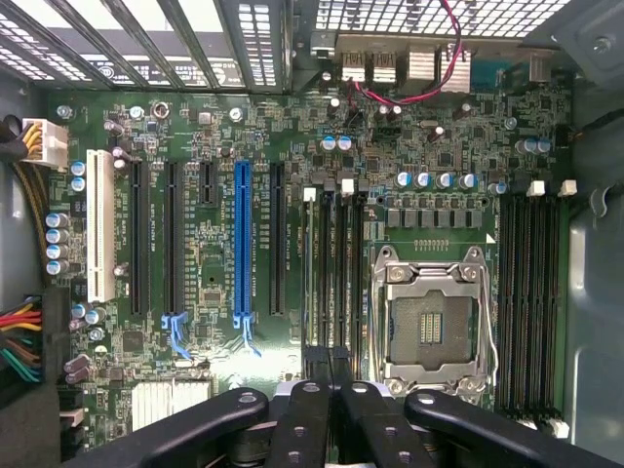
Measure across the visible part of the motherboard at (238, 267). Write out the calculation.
Actual size ≈ 31.3 cm
Endpoints: (58, 270), (565, 262)
Apparent size = sqrt((565 - 58)^2 + (270 - 262)^2) = 507 px
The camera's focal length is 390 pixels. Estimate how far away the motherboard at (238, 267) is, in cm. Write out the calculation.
Depth = focal length * actual size / apparent size = 390 * 31.3 / 507 = 24.1 cm
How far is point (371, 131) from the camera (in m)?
0.24
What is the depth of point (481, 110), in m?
0.24
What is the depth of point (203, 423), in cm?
8.6
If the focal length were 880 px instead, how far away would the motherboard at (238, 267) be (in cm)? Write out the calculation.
Depth = focal length * actual size / apparent size = 880 * 31.3 / 507 = 54.3 cm
